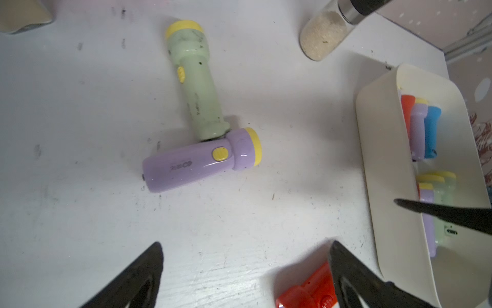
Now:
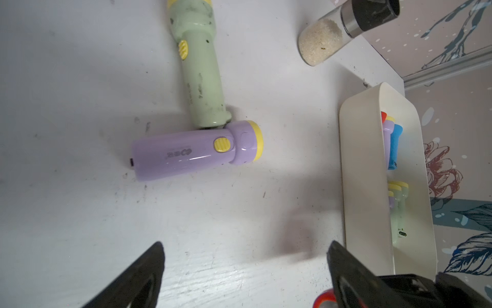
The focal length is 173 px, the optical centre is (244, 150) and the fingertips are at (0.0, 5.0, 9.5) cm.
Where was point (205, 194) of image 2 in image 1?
[214, 199]
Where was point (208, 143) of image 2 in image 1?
[207, 153]
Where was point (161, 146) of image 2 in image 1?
[165, 161]
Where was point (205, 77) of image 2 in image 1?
[200, 95]
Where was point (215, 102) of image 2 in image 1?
[212, 116]
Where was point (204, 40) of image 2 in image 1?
[197, 62]
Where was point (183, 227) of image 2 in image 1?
[195, 230]
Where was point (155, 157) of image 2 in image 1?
[161, 171]
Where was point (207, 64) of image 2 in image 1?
[202, 83]
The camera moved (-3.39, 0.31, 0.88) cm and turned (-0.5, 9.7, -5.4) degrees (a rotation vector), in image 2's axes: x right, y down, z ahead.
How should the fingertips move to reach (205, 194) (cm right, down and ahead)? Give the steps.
Match in image 1: (214, 199)
Lens distortion: small
Without the rotation = (214, 199) rotated by (0.5, -9.7, 5.4) degrees = (178, 195)
Parallax in x = 178 − 205 = -27 px
Pixels from centre = 178 − 244 = -66 px
Depth = (focal length × move right − pixels from centre × move ahead) ÷ parallax = (173 × (-3.39) − (-66) × 0.88) ÷ (-27) = (-586.47 − (-58.08)) ÷ (-27) = -528.39 ÷ (-27) = 19.6 cm
Right of the camera ≈ -4.5 cm
Down from the camera ≈ 4.6 cm
Offset = (right, down, depth) − fingertips = (-4.5, 4.6, 19.6) − (0.0, 5.0, 9.5) = (-4.5, -0.4, 10.1) cm
Between the fingers? no
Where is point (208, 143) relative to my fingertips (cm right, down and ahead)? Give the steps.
Match in image 1: (207, 153)
Lens distortion: small
Without the rotation = (207, 153) rotated by (0.5, -9.7, 5.4) degrees = (175, 146)
Parallax in x = 175 − 208 = -33 px
Pixels from centre = 175 − 244 = -69 px
Depth = (focal length × move right − pixels from centre × move ahead) ÷ parallax = (173 × (-3.39) − (-69) × 0.88) ÷ (-33) = (-586.47 − (-60.72)) ÷ (-33) = -525.75 ÷ (-33) = 15.9 cm
Right of the camera = (x − centre x) × depth ÷ focal length = (208 − 244) × 15.9 ÷ 173 = -3.3 cm
Down from the camera = (y − centre y) × depth ÷ focal length = (143 − 150) × 15.9 ÷ 173 = -0.6 cm
Offset = (right, down, depth) − fingertips = (-3.3, -0.6, 15.9) − (0.0, 5.0, 9.5) = (-3.3, -5.6, 6.4) cm
Between the fingers? no
